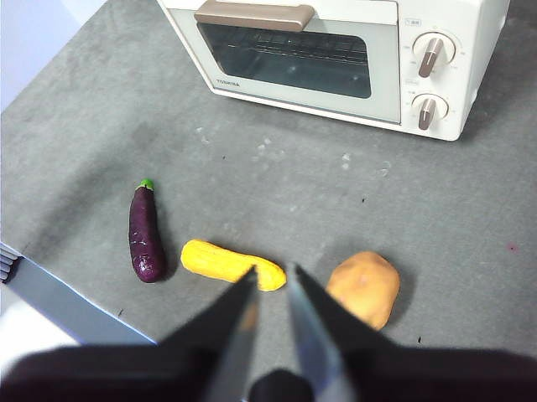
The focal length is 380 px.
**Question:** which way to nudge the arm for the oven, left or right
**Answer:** Relative to the end effector, the oven falls on the right.

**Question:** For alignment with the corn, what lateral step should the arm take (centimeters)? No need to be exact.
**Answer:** The side-to-side move that centers the gripper on the corn is 6 cm to the left.

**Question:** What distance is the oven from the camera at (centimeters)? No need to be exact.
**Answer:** The depth of the oven is 40 cm.

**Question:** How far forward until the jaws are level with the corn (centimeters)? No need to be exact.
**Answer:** Counting only the direction the gripper points, the corn is ahead of the jaw tips by 26 cm.

